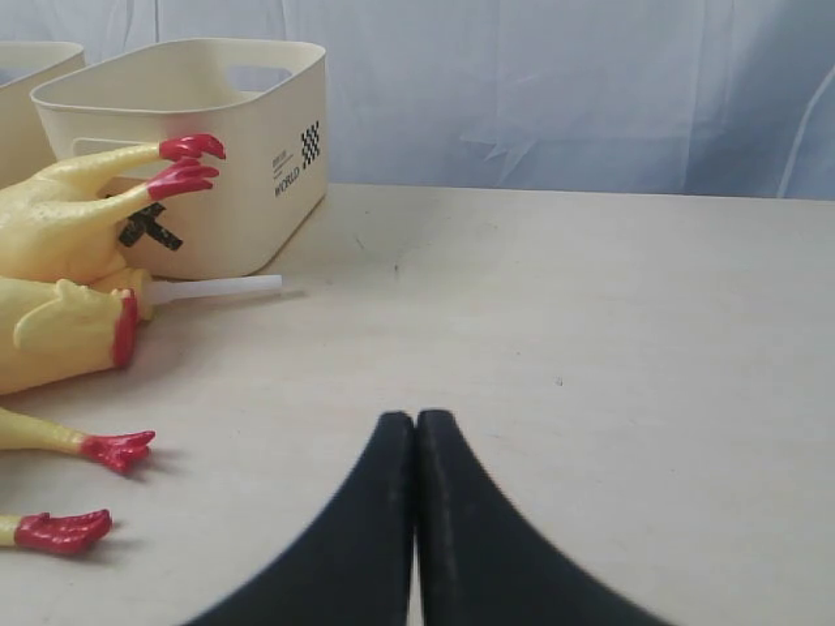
Is the chicken seen at (59, 228) on the gripper's right or left side?
left

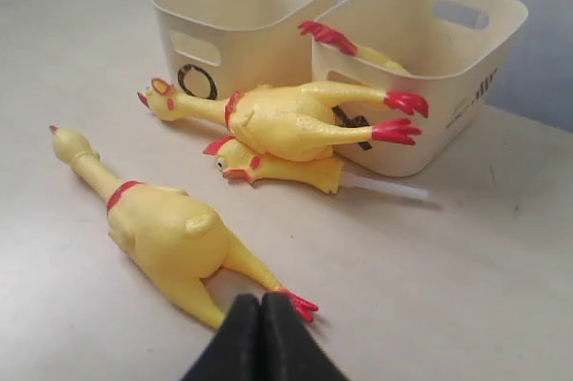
Is the rubber chicken seen at (172, 235) on the gripper's right or left side?
left

